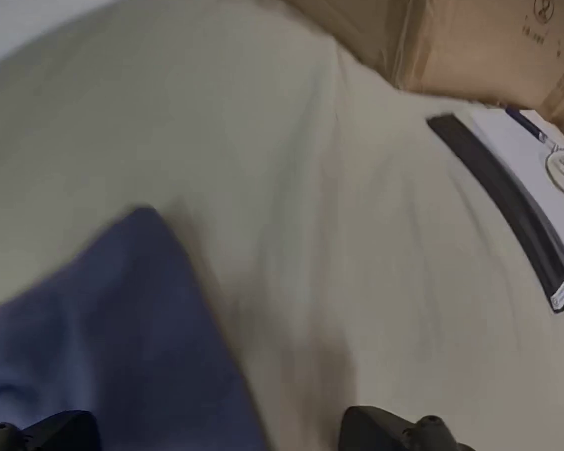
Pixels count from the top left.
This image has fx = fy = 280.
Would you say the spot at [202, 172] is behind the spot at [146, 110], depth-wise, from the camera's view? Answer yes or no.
No.
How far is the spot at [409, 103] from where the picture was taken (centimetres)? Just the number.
21
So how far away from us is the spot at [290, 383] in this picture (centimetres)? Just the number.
10
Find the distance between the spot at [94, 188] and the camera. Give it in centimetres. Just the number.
15
